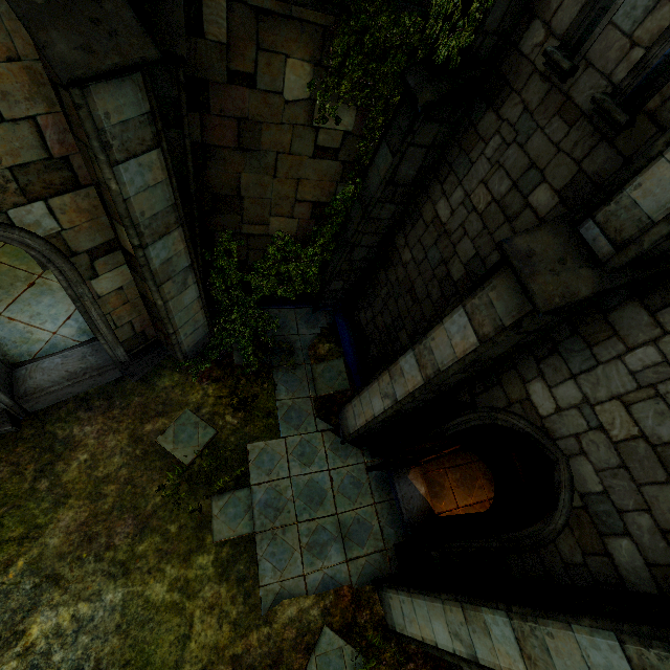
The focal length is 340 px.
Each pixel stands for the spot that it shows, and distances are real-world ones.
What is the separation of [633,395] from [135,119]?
19.2 ft

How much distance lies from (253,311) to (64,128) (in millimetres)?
4849

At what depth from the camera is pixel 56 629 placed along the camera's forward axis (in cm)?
488

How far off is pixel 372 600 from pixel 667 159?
7101 mm

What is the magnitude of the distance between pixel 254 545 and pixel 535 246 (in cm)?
636

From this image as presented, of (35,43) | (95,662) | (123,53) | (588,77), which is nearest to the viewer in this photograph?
(35,43)

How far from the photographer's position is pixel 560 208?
12.2 feet

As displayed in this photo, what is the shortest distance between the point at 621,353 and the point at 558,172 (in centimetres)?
207

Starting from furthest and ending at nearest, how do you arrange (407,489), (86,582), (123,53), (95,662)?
(407,489) → (86,582) → (95,662) → (123,53)

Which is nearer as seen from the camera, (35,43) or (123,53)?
(35,43)

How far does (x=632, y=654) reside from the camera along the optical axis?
2.57 meters

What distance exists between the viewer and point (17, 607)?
16.0 feet

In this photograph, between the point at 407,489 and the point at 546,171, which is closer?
the point at 546,171

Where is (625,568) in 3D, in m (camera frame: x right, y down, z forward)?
(2.80, 2.25, 3.23)

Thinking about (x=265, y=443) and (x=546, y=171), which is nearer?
(x=546, y=171)

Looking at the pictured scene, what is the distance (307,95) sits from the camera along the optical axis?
5133 millimetres

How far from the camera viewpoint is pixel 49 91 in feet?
11.1

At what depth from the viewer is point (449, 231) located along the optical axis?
5.31 m

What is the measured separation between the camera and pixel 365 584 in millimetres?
6047

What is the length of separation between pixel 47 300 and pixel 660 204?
32.4 ft

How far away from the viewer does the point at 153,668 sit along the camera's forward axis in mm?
4938

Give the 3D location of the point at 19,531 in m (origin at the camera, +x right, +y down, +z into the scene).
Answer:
(-5.02, 3.12, 5.33)

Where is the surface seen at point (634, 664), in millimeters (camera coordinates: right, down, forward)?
(2294, 2518, 2562)
